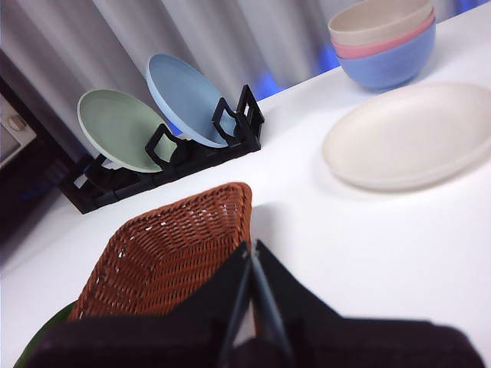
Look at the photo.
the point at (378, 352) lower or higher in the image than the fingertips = lower
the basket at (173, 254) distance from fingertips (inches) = 13
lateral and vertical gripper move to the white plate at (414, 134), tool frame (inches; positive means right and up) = (8, -1)
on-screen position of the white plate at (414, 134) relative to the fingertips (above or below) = above
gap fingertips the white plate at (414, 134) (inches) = 15
